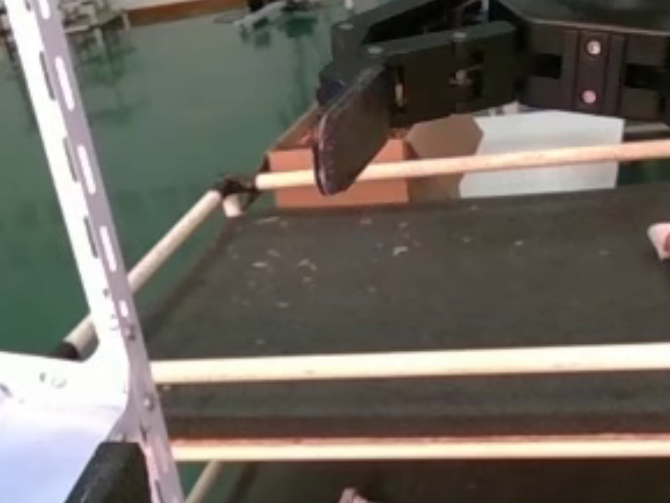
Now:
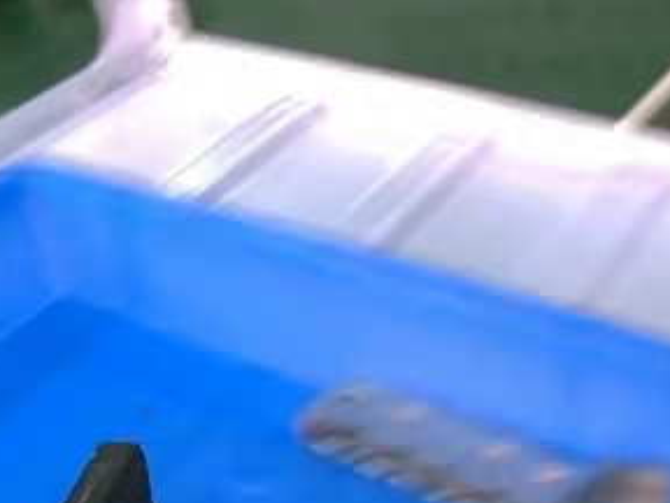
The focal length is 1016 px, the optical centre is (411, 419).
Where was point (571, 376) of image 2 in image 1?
out of view
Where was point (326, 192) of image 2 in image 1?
out of view
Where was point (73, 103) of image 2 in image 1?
out of view
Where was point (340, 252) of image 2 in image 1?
out of view
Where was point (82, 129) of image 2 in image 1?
out of view
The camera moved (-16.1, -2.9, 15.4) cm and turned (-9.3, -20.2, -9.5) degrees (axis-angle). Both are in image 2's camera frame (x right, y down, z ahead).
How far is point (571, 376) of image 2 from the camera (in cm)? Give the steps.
Match in image 1: out of view, so can't triangulate
Depth by eye ≈ 38.3 cm
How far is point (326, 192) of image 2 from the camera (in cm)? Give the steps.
Match in image 1: out of view, so can't triangulate
Depth by eye ≈ 61.7 cm
